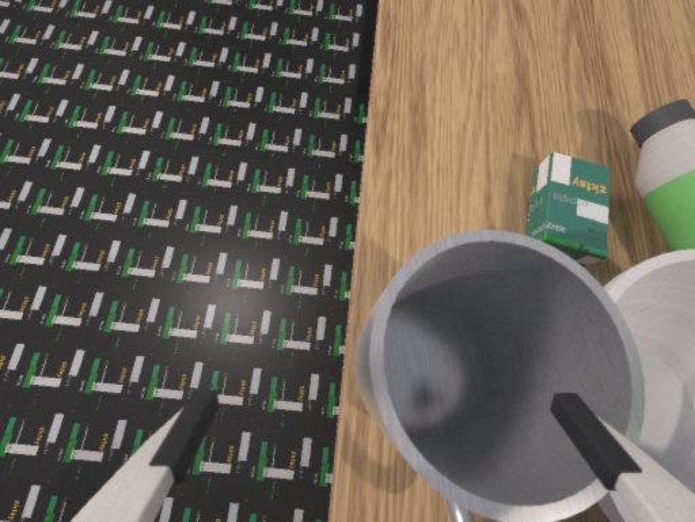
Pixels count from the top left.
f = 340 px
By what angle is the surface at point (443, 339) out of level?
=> 0 degrees
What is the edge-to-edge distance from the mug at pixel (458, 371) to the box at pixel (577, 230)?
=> 6 cm
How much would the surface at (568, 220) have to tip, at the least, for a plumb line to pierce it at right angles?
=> 0 degrees
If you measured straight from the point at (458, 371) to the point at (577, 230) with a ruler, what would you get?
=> 11 cm
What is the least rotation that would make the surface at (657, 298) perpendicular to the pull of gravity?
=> 57 degrees
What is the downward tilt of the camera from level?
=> 72 degrees
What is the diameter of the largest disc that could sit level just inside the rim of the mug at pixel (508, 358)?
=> 7 cm
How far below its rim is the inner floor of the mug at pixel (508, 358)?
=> 9 cm
